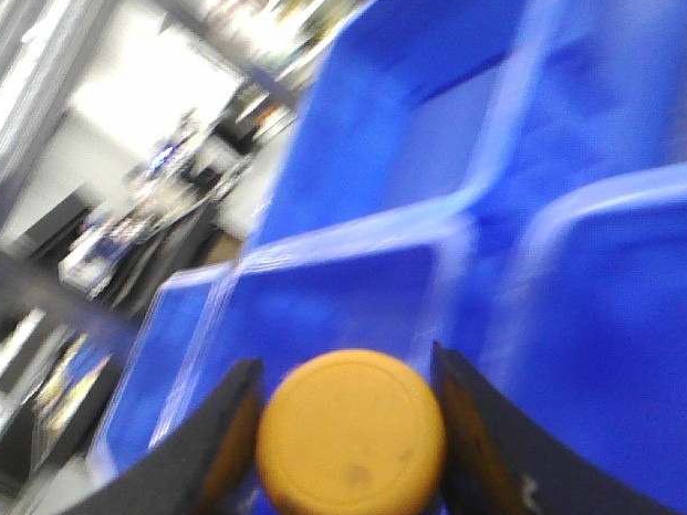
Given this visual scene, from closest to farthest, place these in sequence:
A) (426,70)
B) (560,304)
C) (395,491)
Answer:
1. (395,491)
2. (560,304)
3. (426,70)

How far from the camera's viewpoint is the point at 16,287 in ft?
3.167

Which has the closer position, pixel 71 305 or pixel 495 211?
pixel 495 211

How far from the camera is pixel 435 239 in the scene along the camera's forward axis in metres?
0.329

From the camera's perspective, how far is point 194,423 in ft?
0.283

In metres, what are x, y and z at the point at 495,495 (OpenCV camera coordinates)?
(0.021, 0.033, 0.077)

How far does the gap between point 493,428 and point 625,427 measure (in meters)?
0.215

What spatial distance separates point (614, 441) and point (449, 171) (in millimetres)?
426

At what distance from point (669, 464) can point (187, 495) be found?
283 millimetres

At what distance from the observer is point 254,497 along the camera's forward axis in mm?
103

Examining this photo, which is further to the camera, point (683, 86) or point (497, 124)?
point (683, 86)

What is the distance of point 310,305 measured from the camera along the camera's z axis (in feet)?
2.224

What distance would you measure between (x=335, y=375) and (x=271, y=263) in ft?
1.467

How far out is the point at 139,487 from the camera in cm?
7.0

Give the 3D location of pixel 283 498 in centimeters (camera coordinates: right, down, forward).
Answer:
(-1.1, 4.4, 10.0)

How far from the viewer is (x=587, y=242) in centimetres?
24.9

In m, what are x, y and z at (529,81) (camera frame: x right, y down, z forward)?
(0.109, -0.103, 0.320)

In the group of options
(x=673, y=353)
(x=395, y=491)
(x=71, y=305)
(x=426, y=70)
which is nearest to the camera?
(x=395, y=491)

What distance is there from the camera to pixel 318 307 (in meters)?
0.678

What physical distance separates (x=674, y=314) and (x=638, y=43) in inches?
7.68

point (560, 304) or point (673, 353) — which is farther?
point (673, 353)

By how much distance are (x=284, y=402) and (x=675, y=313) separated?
0.244 metres

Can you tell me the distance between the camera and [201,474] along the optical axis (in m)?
0.074
